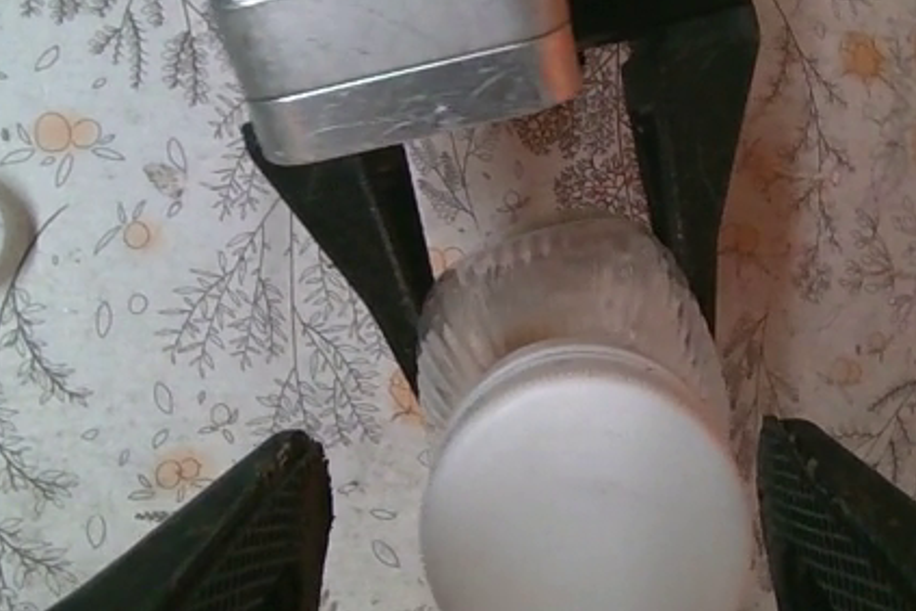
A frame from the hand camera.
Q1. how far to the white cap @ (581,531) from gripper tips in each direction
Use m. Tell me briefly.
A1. 0.005m right, 0.009m down and 0.001m back to get there.

